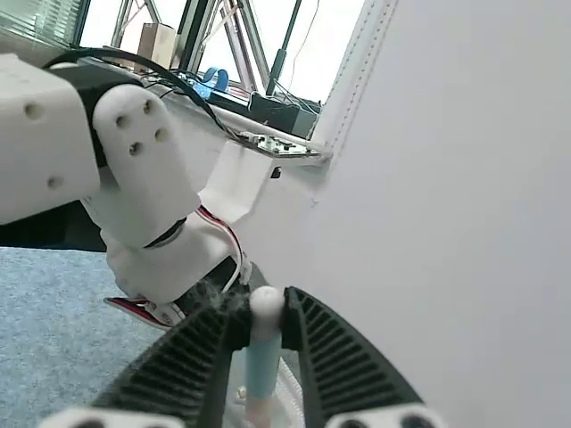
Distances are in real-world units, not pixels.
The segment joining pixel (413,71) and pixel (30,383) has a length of 63.1 cm.
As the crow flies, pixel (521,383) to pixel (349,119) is 46.9 cm.
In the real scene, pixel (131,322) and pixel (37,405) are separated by 16.9 cm, point to point.
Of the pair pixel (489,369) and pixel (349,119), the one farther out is pixel (349,119).
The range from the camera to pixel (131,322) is 52.3 cm.
